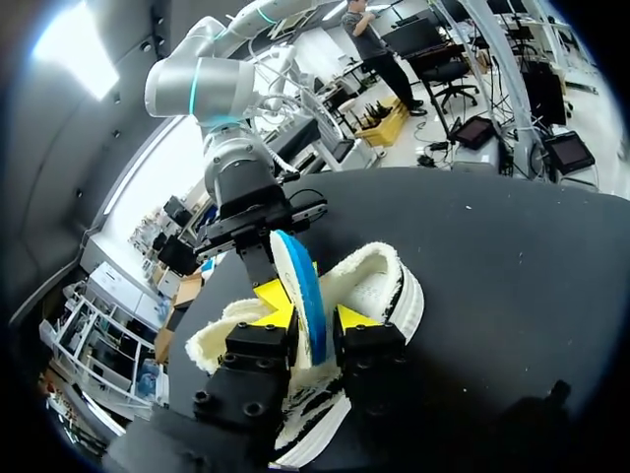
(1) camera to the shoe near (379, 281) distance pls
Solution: 176 millimetres
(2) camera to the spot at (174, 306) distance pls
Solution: 1027 millimetres
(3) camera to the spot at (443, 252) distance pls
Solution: 161 millimetres
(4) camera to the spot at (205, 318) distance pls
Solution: 394 millimetres
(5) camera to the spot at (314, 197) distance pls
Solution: 402 millimetres
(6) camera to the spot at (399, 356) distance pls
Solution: 69 millimetres
